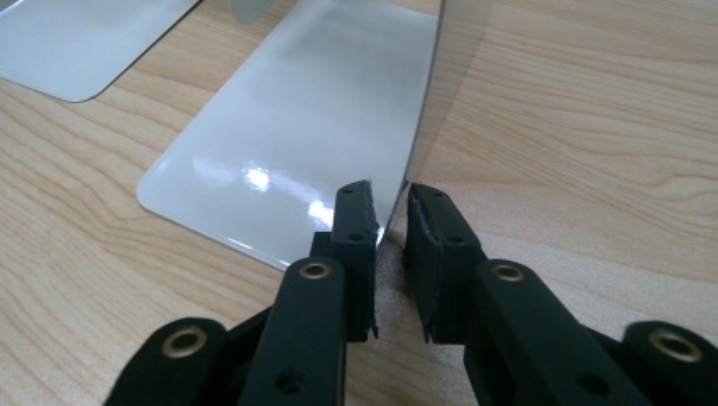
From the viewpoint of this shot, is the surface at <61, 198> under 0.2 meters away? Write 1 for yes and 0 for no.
1
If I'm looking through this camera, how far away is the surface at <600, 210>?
0.119 meters.
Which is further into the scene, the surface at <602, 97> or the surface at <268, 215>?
The surface at <602, 97>.
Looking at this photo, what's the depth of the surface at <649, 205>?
0.120 meters.
